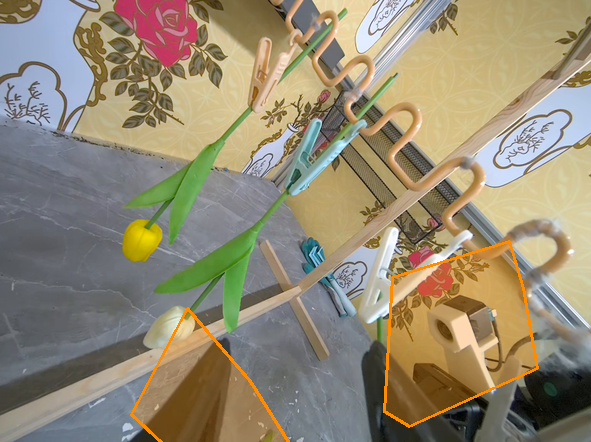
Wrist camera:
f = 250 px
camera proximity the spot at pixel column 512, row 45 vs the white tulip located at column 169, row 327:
The white tulip located at column 169, row 327.
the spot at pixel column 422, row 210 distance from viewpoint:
70.6 cm.
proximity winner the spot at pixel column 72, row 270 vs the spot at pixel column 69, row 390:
The spot at pixel column 69, row 390.
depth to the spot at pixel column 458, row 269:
67.0 cm.
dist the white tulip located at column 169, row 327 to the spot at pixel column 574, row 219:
81.5 cm.
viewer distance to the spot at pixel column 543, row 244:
58.3 cm.
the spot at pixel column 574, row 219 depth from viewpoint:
55.8 cm.
